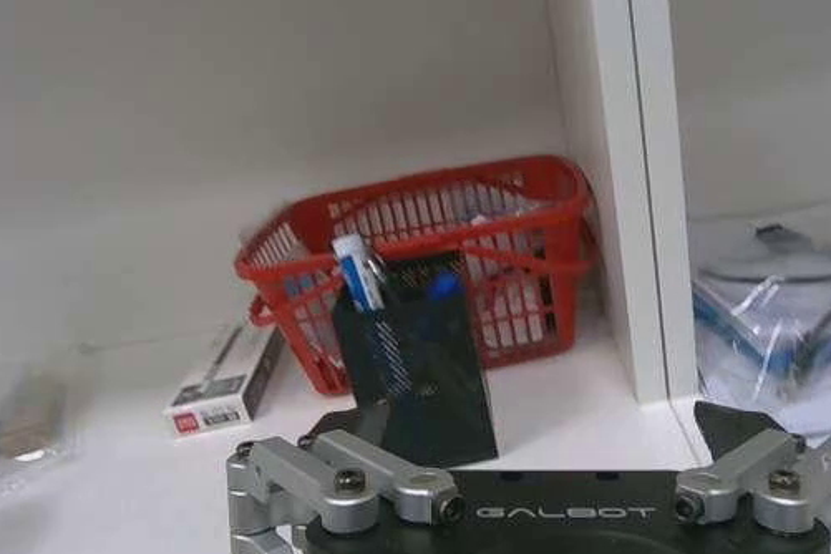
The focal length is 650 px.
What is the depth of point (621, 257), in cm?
37.0
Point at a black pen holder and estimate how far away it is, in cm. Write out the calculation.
Pixel: (412, 369)
Edges: (348, 379), (478, 352)
Span in the image = √((478 - 348)² + (379 - 352)²) = 133 px
Real span ≈ 7.2 cm
Depth = focal length × real span / span in the image = 650 × 7.2 / 133 = 35.2 cm
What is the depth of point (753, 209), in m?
0.62
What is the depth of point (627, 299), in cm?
37.9
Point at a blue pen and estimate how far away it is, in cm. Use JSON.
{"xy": [357, 269], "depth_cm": 38.5}
